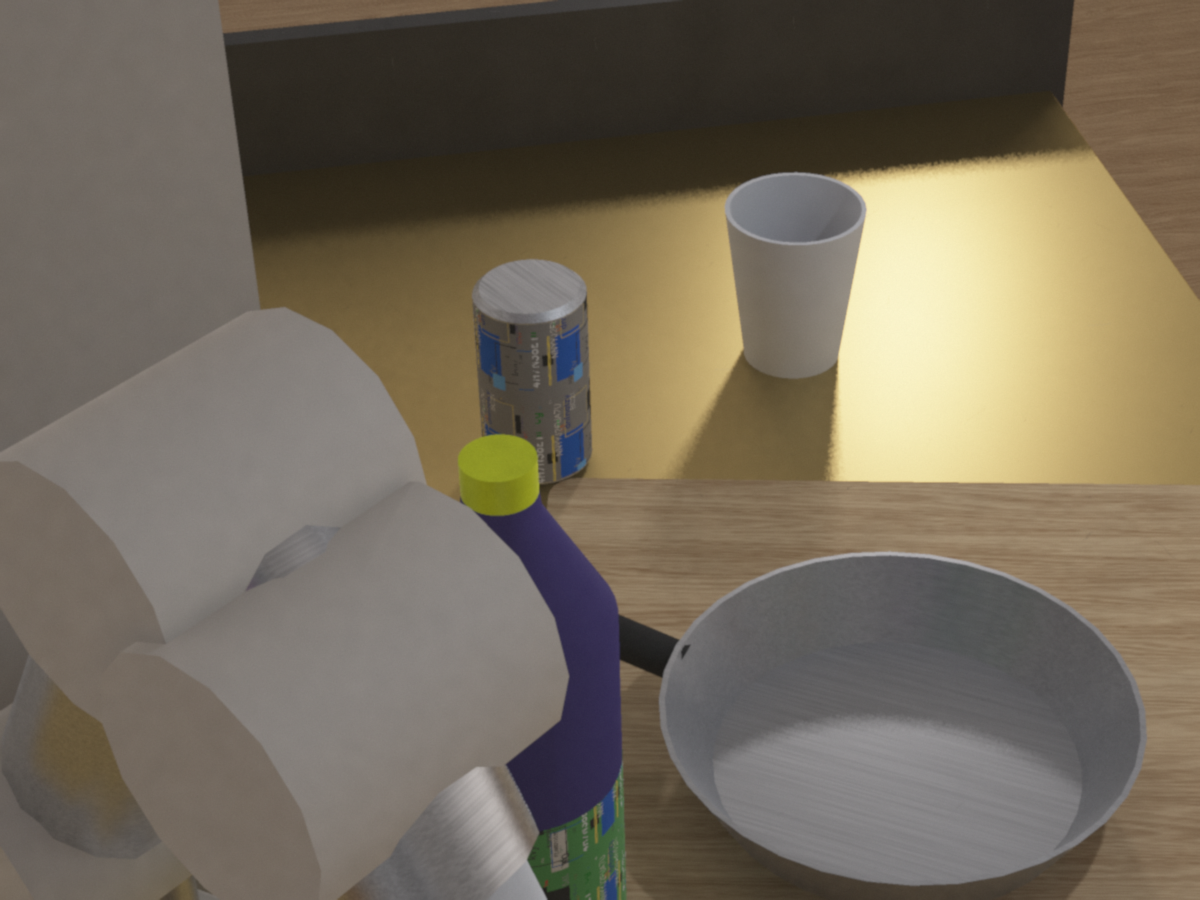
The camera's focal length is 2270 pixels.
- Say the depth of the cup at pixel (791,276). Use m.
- 1.38 metres.
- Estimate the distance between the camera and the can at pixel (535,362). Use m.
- 1.30 metres.
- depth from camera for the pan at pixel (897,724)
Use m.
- 1.18 metres.
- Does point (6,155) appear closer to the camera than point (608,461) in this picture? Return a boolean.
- True
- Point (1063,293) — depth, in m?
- 1.51 metres.
